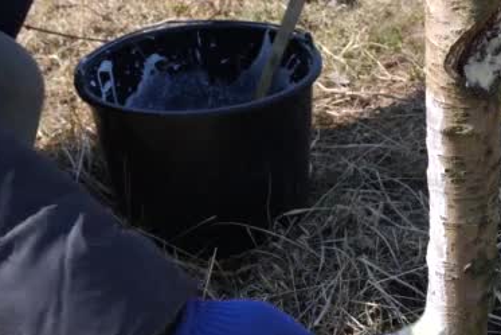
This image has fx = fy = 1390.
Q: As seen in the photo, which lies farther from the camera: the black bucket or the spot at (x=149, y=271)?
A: black bucket
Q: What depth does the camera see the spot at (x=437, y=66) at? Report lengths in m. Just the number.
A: 1.24
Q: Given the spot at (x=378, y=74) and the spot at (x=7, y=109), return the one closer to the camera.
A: spot at (x=7, y=109)
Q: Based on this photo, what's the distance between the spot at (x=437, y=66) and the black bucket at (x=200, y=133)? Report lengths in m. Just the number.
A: 0.45
